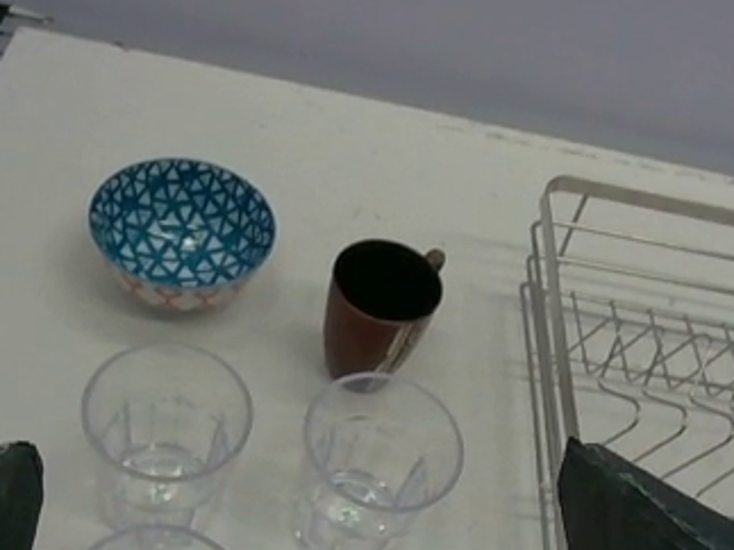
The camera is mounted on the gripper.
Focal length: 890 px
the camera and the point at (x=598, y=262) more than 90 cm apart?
No
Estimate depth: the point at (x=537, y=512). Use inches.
21.2 in
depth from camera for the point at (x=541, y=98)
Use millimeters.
831 mm
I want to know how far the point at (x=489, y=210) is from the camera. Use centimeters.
72.7 cm
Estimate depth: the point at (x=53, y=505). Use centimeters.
47.1 cm
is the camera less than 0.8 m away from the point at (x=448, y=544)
Yes
